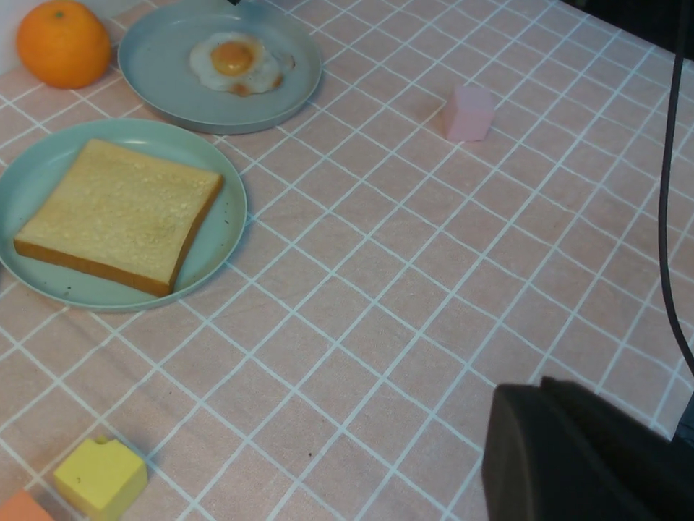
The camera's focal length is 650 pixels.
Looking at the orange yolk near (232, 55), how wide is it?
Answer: Somewhere near 0.040 meters.
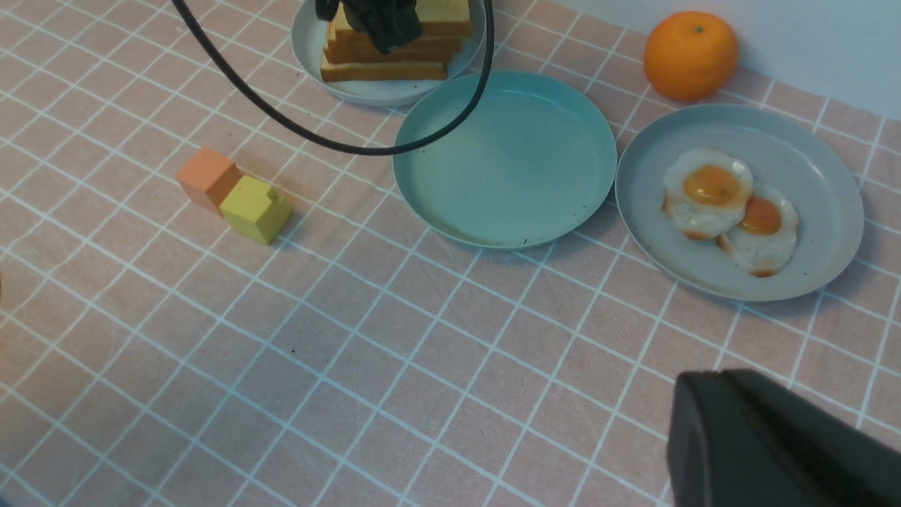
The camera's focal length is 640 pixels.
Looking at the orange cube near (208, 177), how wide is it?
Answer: Somewhere near 0.041 meters.
